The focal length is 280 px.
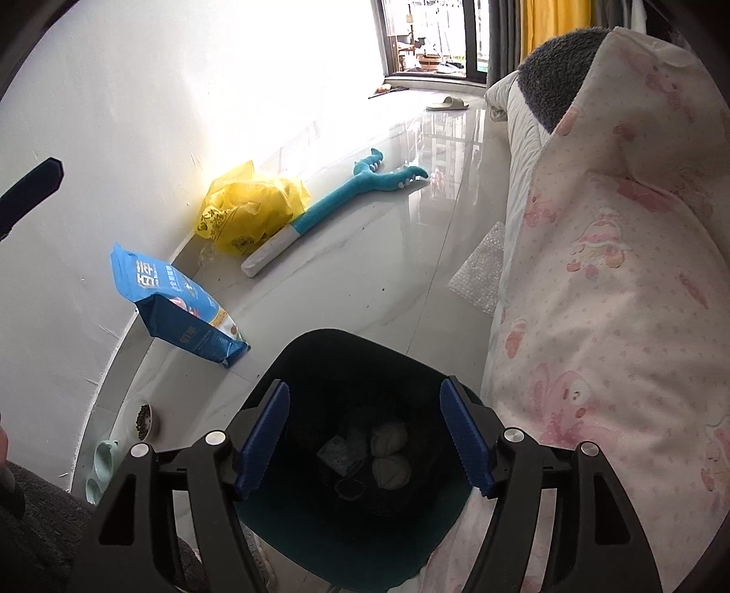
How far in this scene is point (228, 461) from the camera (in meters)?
0.066

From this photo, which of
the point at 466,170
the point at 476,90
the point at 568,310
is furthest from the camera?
the point at 476,90

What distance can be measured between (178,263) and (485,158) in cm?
112.9

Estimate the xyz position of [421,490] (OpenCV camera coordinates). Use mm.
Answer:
(92, 290, 372)

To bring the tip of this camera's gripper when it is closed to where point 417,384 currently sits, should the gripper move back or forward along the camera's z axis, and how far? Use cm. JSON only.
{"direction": "forward", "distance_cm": 11.6}

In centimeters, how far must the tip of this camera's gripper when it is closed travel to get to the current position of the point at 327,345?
15.3

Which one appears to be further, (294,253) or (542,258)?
(294,253)

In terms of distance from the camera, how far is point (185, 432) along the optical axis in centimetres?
52.2

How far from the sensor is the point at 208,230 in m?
0.662

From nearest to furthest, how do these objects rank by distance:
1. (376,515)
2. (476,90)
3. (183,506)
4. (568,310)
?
(568,310) → (376,515) → (183,506) → (476,90)

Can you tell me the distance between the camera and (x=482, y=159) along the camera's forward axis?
879 mm

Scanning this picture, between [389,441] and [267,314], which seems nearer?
[389,441]

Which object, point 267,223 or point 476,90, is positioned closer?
point 267,223

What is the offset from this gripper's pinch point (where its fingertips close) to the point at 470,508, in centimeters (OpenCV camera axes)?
(6.9, 9.6, 1.1)

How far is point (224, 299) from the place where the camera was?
2.310ft

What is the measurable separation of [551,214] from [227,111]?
95.0 centimetres

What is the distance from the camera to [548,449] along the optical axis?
7.1cm

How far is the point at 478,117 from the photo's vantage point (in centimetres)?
110.5

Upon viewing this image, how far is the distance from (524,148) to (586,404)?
1.447ft

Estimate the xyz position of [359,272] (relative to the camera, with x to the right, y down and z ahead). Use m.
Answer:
(-0.011, -0.087, 0.678)

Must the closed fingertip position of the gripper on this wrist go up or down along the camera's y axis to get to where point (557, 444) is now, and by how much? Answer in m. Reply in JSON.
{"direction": "down", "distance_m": 0.029}

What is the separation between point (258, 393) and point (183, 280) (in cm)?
39.8

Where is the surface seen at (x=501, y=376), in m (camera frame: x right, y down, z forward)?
(0.110, 0.055, 0.201)

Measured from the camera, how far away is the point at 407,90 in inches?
56.90

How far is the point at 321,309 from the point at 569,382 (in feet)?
1.850

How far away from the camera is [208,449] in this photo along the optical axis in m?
0.066

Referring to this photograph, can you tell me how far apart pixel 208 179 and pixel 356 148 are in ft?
1.986
